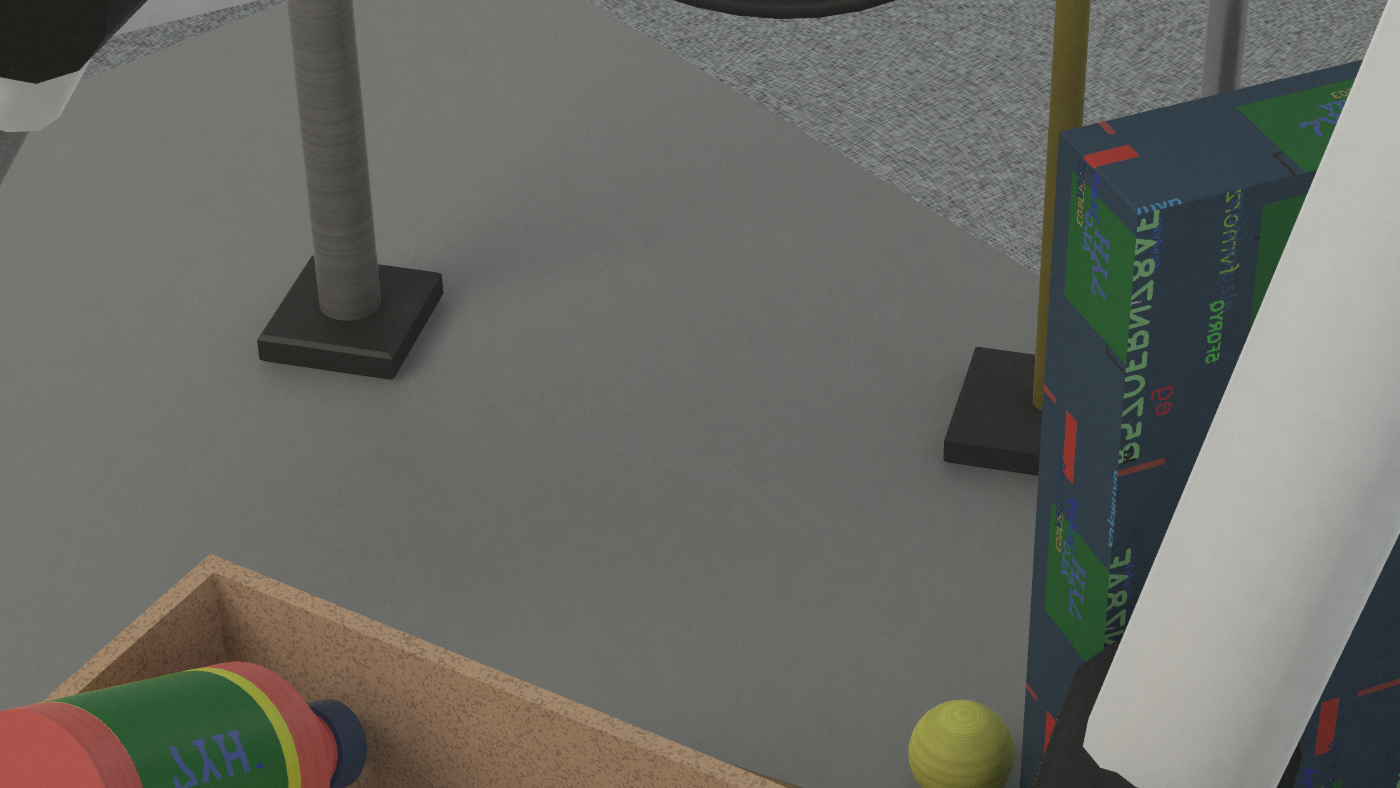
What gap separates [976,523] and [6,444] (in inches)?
16.79

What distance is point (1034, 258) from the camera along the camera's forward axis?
3105 millimetres

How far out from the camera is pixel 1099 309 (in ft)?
3.302

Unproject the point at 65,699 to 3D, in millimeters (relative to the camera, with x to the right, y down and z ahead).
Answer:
(-185, 89, 911)

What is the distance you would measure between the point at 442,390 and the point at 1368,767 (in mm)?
457

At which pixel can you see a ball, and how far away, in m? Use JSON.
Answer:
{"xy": [961, 747], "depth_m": 1.156}

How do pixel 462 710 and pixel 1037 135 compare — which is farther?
pixel 1037 135

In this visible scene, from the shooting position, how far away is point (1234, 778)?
3.168 ft

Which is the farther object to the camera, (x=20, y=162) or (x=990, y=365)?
(x=20, y=162)

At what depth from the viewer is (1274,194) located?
0.981 m

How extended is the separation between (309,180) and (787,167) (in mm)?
272

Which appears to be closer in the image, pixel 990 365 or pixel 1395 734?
pixel 1395 734

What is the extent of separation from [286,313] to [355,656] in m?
0.436

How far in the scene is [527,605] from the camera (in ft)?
4.199

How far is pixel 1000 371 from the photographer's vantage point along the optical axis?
1.379m

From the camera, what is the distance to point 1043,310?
1.326 m

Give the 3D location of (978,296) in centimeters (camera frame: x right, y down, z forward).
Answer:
(13.0, -4.5, 145.3)

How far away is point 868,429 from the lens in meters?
1.372
